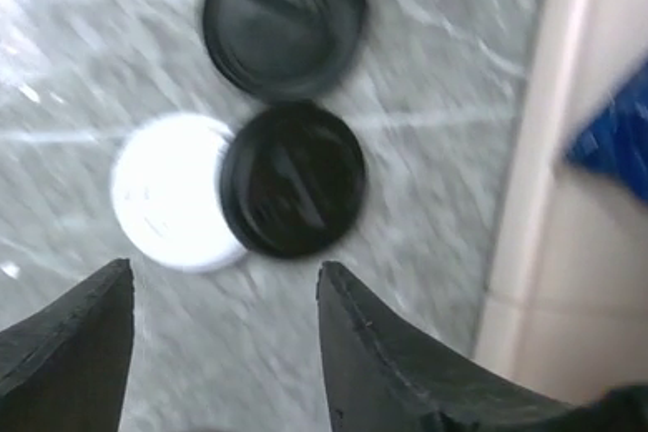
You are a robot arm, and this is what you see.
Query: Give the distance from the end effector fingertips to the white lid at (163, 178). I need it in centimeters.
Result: Roughly 22.0 cm
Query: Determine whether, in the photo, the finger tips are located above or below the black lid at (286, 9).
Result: Below
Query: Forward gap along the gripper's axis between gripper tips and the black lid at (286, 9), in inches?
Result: Roughly 9.1 in
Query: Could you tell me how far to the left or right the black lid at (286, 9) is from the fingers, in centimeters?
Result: Right 2.5 cm
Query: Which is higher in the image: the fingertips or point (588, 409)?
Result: The fingertips
